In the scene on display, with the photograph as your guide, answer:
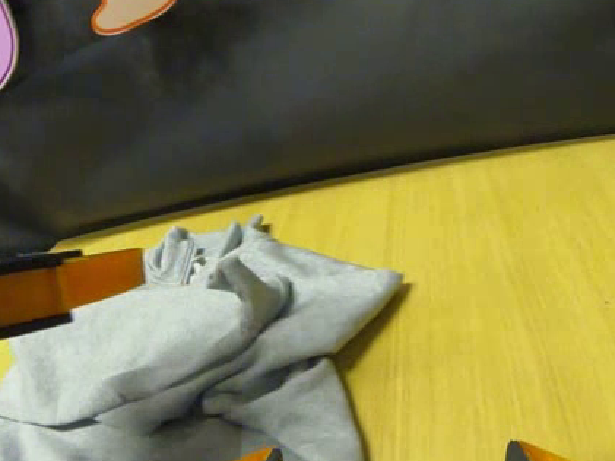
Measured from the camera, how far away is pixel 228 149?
680 mm

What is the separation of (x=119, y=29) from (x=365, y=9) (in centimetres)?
34.0

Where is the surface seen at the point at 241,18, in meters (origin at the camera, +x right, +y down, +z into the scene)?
(-0.097, -0.319, 0.563)

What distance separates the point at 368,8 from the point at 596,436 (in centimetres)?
58.0

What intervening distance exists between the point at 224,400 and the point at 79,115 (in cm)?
55.1

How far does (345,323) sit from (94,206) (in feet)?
1.907

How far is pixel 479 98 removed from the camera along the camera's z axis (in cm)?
58.1

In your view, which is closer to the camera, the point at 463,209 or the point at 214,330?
the point at 214,330

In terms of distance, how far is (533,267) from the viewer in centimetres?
39.7

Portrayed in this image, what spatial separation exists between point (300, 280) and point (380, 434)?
7.66 inches

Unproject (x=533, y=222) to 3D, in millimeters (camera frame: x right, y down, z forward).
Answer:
(240, -13, 459)

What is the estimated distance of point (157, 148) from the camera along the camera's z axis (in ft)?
2.252

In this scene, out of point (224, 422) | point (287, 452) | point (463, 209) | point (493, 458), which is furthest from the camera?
point (463, 209)

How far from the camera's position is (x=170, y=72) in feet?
2.004

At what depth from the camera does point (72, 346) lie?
0.453 metres

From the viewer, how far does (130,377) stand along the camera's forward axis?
1.266ft

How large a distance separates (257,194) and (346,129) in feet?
0.642

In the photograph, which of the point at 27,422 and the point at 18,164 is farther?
the point at 18,164

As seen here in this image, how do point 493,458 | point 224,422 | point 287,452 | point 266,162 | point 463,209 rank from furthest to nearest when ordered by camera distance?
point 266,162
point 463,209
point 224,422
point 287,452
point 493,458

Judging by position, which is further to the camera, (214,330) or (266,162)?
(266,162)

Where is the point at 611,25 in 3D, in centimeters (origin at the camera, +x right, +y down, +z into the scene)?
(39.0, -32.9, 47.8)

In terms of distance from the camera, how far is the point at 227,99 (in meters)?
0.633

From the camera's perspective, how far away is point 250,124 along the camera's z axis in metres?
0.653
